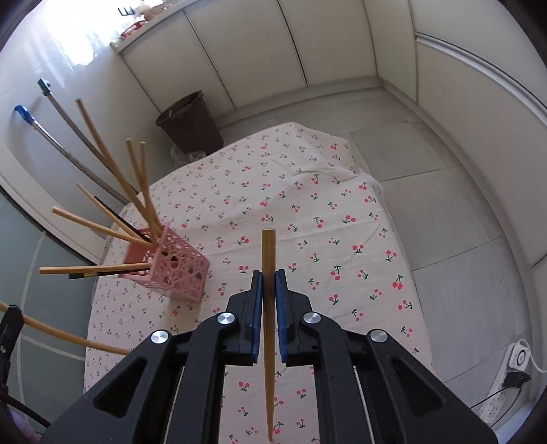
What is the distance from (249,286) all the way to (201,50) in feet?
3.454

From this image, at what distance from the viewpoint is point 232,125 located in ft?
3.644

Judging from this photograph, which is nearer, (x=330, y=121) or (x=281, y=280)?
(x=281, y=280)

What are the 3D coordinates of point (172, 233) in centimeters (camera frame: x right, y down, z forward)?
(-12.3, 1.4, 24.1)

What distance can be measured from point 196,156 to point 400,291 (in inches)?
36.40

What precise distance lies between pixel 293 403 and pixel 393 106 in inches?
44.57

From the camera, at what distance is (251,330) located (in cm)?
7.2

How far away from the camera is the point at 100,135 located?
0.579 m

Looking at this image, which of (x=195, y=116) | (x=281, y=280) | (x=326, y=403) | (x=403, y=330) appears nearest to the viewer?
(x=326, y=403)

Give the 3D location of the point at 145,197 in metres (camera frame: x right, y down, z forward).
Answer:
(-0.121, -0.024, 0.175)

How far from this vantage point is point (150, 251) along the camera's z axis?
0.867 feet

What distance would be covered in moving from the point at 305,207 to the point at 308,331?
24.4cm

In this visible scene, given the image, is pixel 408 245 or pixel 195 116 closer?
pixel 408 245

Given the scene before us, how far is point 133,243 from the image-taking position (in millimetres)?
245

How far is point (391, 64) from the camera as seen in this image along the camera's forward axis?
665 millimetres

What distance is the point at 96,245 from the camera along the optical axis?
0.434 metres

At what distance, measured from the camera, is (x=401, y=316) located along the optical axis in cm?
18.4
